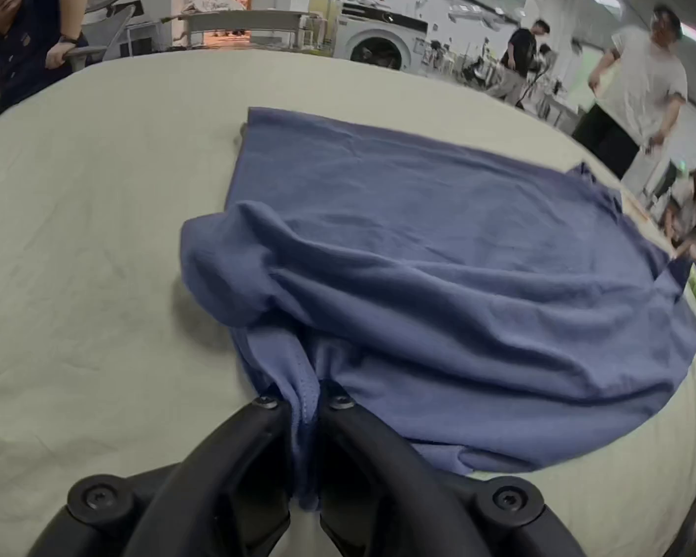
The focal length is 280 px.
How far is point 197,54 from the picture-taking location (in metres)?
0.511

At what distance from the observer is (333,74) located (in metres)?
0.464

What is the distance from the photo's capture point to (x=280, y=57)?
21.09 inches

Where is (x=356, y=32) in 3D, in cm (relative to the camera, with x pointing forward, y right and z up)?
(131.0, 11.8, 154.0)

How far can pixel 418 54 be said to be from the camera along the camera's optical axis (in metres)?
1.447

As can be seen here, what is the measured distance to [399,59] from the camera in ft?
4.892

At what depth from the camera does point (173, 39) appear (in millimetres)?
3457

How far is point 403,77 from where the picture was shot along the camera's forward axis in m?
0.605

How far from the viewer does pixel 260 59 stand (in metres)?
0.491

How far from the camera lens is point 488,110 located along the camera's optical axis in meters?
0.578
